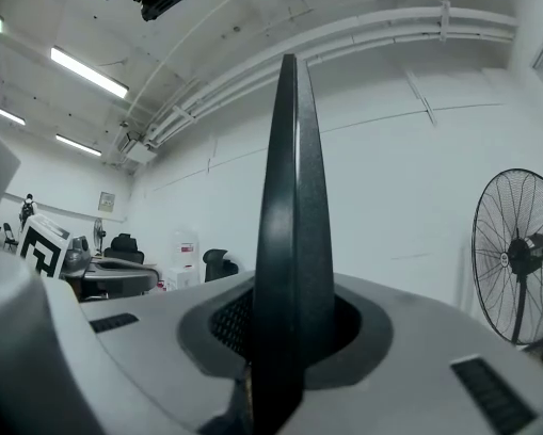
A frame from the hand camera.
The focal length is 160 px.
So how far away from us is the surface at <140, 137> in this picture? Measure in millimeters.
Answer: The depth is 2677 mm.
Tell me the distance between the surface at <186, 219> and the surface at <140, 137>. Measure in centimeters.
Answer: Just about 231.2 cm.
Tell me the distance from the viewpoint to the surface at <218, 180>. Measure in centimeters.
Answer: Roughly 196.2 cm.
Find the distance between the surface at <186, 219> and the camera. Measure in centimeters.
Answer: It's about 227.5 cm away.
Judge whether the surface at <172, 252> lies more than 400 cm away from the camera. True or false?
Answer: False
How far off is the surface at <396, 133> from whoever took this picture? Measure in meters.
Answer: About 0.923 m.
